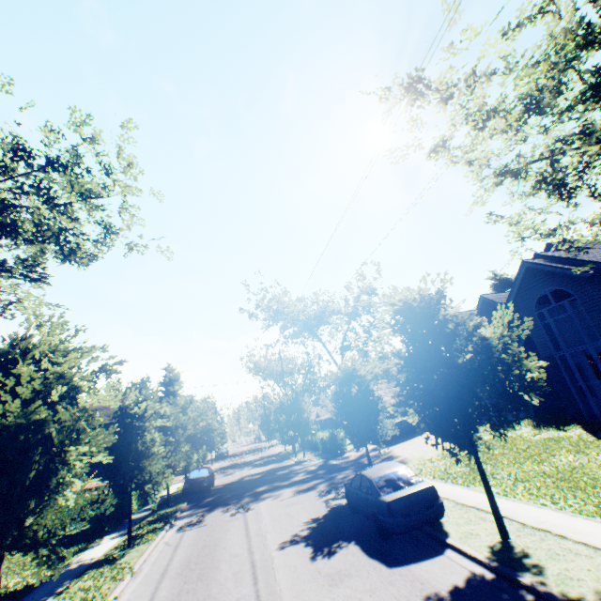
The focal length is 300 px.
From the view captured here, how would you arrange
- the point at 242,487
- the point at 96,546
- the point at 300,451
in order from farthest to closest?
the point at 300,451
the point at 242,487
the point at 96,546

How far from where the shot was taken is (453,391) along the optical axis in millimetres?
8383

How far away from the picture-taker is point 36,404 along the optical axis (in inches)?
236

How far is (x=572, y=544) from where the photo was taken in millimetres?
6613

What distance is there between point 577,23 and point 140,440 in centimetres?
1976

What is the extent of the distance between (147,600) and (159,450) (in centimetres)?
592

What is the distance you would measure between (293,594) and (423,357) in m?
6.58

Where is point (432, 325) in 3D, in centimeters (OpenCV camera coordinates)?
(393, 74, 896)

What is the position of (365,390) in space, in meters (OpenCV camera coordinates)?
(3.36, 4.62, 15.47)

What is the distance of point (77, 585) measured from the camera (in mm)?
9570

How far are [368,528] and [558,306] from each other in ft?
62.4

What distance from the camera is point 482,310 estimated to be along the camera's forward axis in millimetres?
29062

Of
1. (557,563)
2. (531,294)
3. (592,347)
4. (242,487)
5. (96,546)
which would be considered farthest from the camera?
(242,487)

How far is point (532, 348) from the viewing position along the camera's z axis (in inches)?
854

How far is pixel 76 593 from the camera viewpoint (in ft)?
29.4

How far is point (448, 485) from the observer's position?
12.4m

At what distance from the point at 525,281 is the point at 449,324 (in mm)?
12901

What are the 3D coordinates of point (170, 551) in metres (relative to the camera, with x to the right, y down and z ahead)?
(-4.91, 9.49, 11.35)

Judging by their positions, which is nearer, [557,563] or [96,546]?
[557,563]

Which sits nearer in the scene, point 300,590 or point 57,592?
point 300,590

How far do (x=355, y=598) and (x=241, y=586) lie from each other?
10.5 ft

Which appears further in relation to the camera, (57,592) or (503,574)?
(57,592)

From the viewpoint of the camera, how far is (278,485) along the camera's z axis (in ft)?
64.9
